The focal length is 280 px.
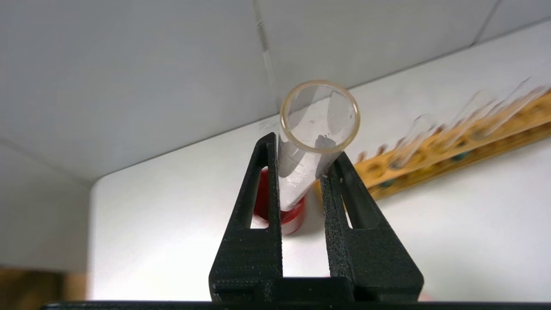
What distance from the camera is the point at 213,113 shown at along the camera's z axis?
0.488m

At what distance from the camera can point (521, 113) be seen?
37.0 cm

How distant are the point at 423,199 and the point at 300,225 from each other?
0.191 meters

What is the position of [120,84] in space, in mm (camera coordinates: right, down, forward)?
(-213, -96, 386)

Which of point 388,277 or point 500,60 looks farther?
point 500,60

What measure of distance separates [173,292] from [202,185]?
0.573 feet

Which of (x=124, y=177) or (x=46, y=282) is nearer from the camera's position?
(x=124, y=177)

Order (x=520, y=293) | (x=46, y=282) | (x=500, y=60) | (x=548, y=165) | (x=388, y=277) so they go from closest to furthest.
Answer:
(x=388, y=277) < (x=520, y=293) < (x=548, y=165) < (x=500, y=60) < (x=46, y=282)

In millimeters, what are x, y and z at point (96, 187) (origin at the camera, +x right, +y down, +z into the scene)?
(-343, 66, 537)

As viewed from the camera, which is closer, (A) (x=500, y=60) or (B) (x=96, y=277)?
(B) (x=96, y=277)

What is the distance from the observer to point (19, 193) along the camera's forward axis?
1.756 ft

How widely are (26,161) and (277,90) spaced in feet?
1.454

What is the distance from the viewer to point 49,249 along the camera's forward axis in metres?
0.779

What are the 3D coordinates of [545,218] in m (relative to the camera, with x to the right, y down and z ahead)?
(0.373, 0.090, 0.378)

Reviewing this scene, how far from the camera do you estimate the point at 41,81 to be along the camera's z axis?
13.79 inches

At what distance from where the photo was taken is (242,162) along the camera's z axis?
504 mm

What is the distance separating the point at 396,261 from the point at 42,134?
0.528m

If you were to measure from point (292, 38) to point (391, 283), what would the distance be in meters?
0.388

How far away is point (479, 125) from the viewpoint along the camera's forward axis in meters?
0.367

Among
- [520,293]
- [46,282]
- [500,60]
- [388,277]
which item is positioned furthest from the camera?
[46,282]

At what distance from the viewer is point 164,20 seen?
0.329 metres

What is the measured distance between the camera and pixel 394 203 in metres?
0.422

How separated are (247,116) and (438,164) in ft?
1.072
